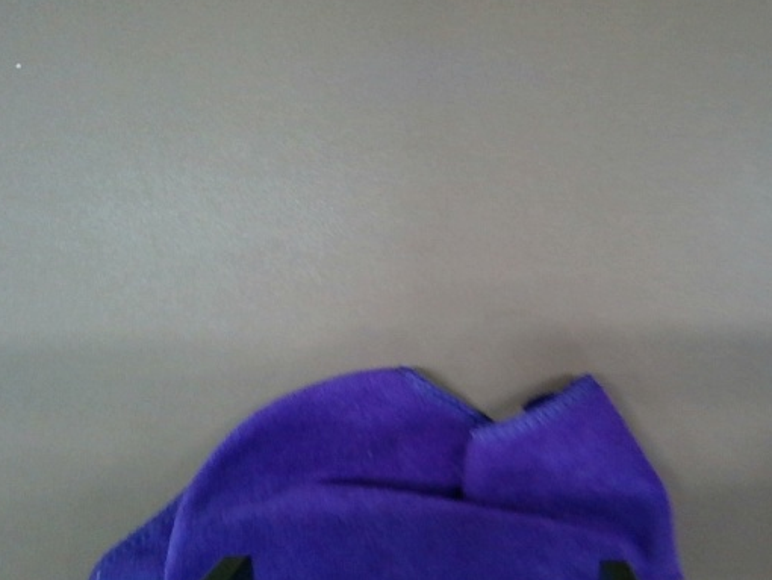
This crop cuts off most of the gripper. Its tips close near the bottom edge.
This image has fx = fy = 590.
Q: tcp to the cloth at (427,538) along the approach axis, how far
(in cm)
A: 5.3 cm.
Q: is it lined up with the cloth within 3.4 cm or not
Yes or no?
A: yes
